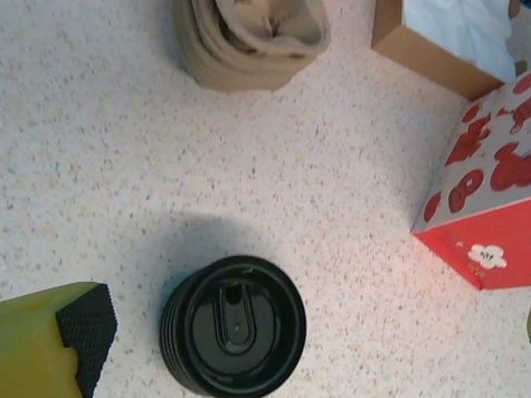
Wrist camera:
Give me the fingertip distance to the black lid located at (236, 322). 9.0 in.
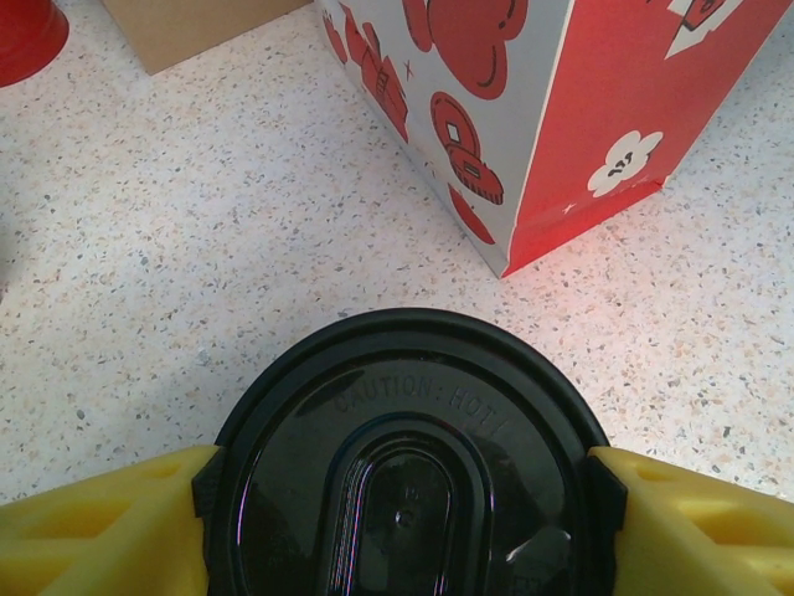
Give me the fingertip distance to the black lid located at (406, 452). 0.2 in.
